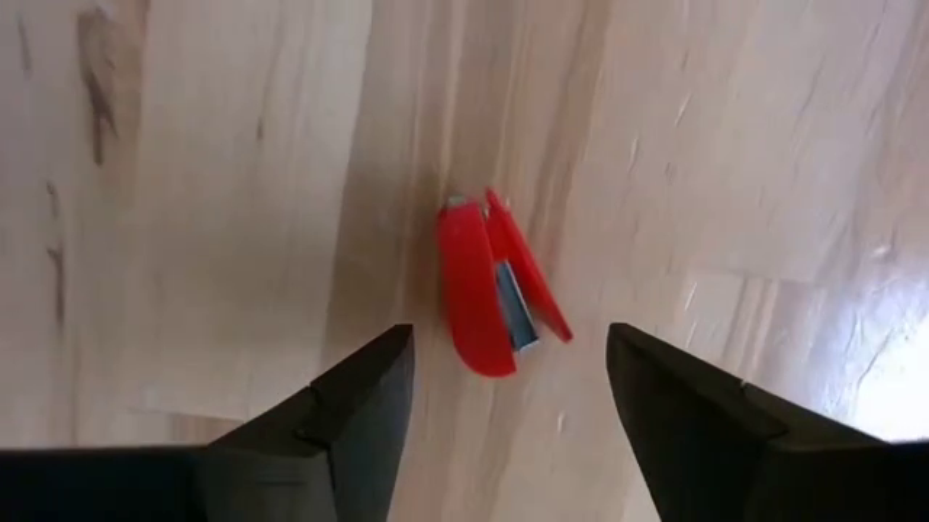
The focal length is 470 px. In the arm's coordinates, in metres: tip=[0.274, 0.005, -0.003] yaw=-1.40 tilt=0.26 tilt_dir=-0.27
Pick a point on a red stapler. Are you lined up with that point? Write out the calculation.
Red stapler: pixel (497, 292)
Where the gripper would land: (520, 341)
Gap right in the picture ≈ -0.006 m
Gap up in the picture ≈ 0.013 m
Picture right, in the arm's axes = (cos(yaw), sin(yaw)) = (cos(-1.40), sin(-1.40)) = (0.170, -0.985)
Picture up, in the arm's axes = (-sin(yaw), cos(yaw)) = (0.985, 0.170)
Move = gap right · picture right + gap up · picture up = -0.006 · (0.170, -0.985) + 0.013 · (0.985, 0.170) = (0.012, 0.008) m
New position = tip + move = (0.274, 0.005) + (0.012, 0.008) = (0.286, 0.013) m
Distance to move = √(0.012² + 0.008²) = 0.014 m
Lined up (within 0.02 m)? 0.014 < 0.02, so yes
